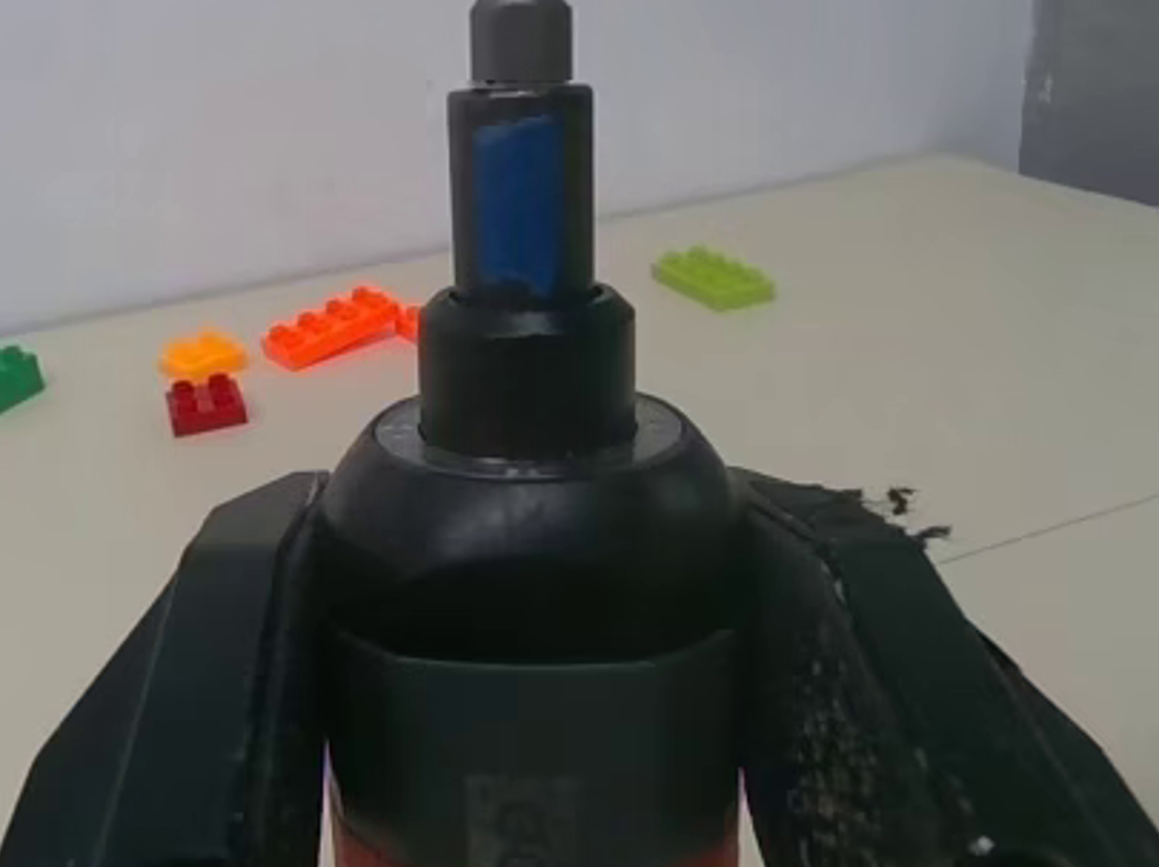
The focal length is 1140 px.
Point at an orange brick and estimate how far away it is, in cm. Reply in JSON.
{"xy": [359, 316], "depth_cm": 53.8}
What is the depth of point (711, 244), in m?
0.631
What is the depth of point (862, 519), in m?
0.080
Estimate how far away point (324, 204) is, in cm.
63.6
